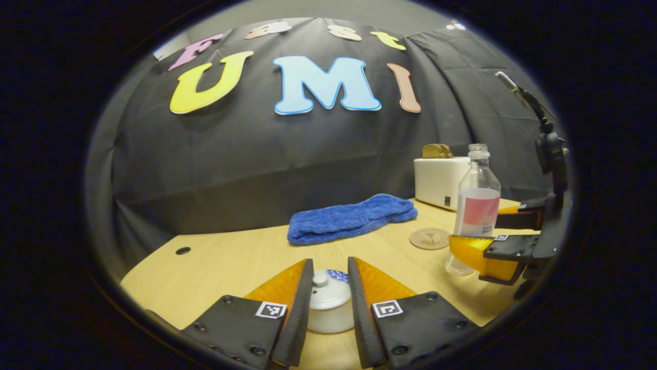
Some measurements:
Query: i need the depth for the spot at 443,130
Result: ~60.6 centimetres
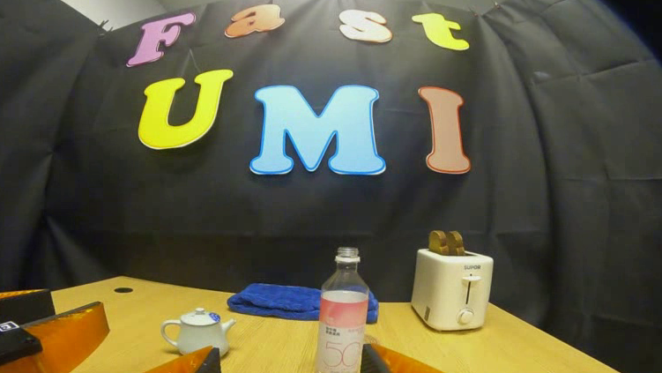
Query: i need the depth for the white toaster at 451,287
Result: ~45.7 centimetres
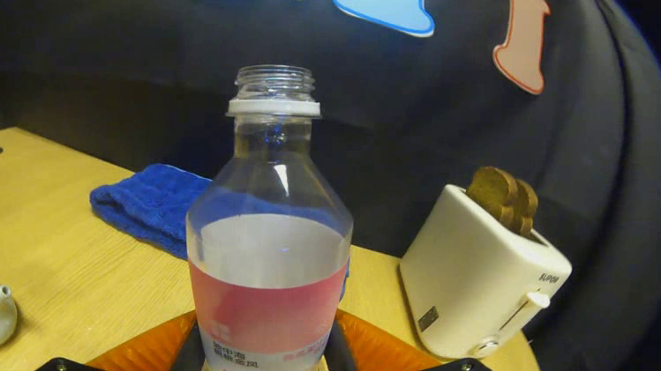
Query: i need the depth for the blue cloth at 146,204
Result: ~27.5 centimetres
